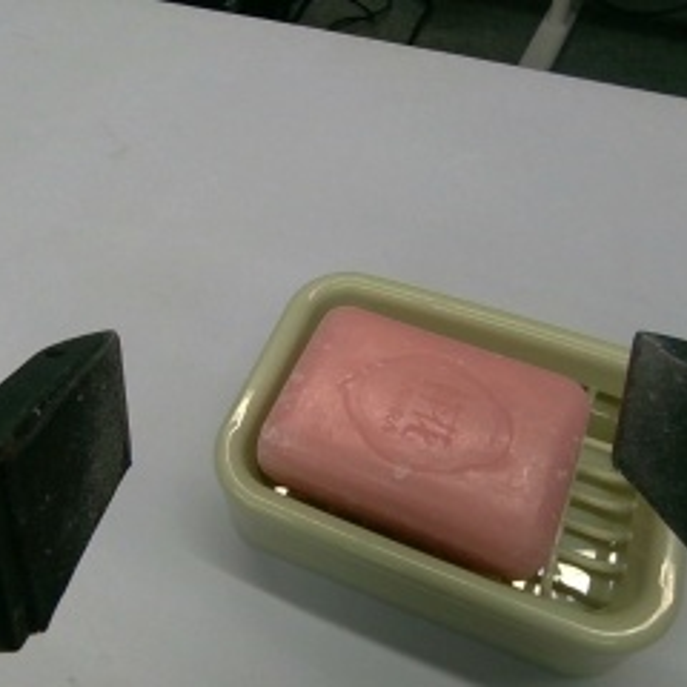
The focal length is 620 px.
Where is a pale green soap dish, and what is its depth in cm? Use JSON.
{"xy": [576, 616], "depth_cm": 14.3}
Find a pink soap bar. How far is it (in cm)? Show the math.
Pixel: (425, 430)
Endpoints: (283, 394), (568, 489)
Size in the image = √((568 − 283)² + (489 − 394)²) = 300 px
Real size ≈ 7.5 cm
Depth = focal length × real size ÷ size in the image = 620 × 7.5 ÷ 300 = 15.5 cm
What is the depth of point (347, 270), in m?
0.24
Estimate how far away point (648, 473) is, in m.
0.09
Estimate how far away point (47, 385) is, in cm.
7.7
